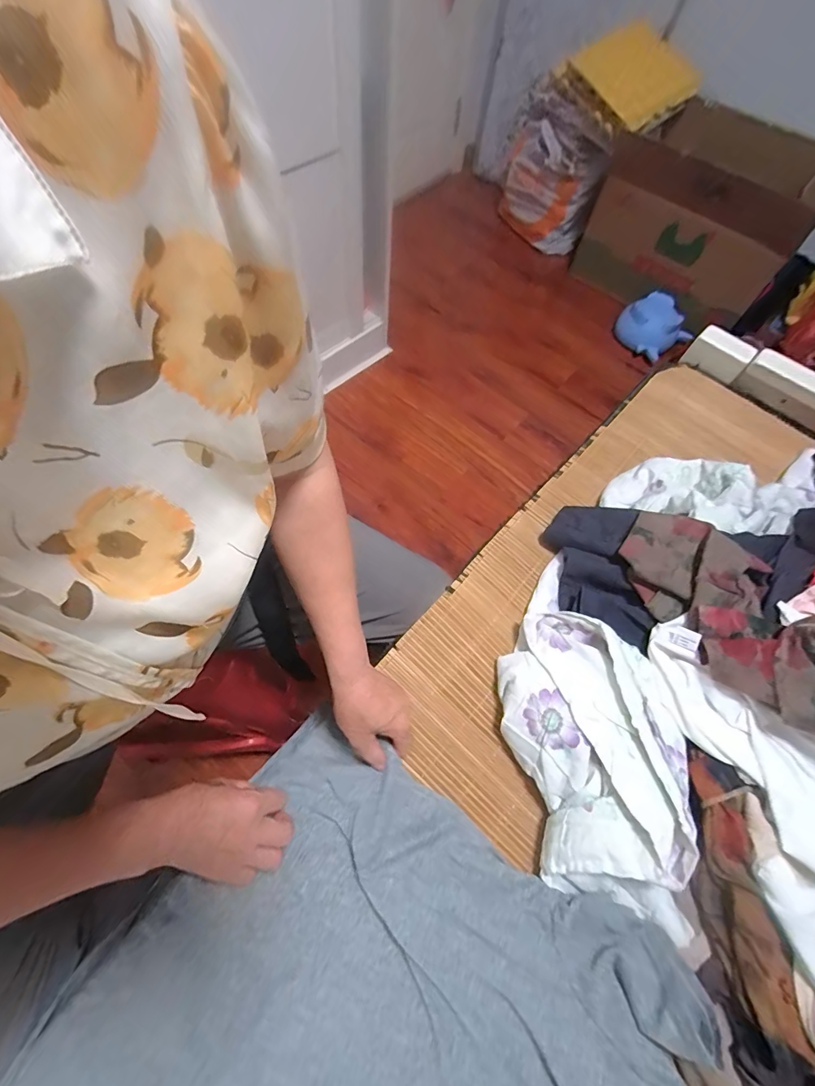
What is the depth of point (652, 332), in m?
1.330
